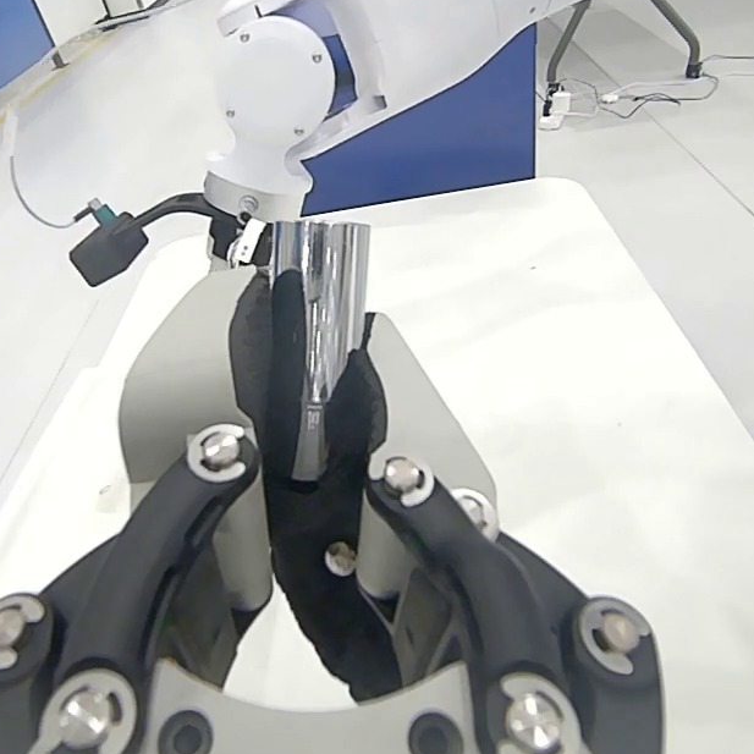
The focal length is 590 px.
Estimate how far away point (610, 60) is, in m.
2.629
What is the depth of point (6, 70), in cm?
438.9
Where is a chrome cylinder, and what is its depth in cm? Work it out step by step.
Pixel: (317, 258)
Opposite edges: (306, 481), (322, 221)
Span in the image = √((322 − 306)² + (481 − 221)²) = 260 px
Actual span ≈ 5.1 cm
Distance from the camera = focal length × actual span ÷ span in the image = 590 × 5.1 ÷ 260 = 11.6 cm
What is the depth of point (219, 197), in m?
0.415
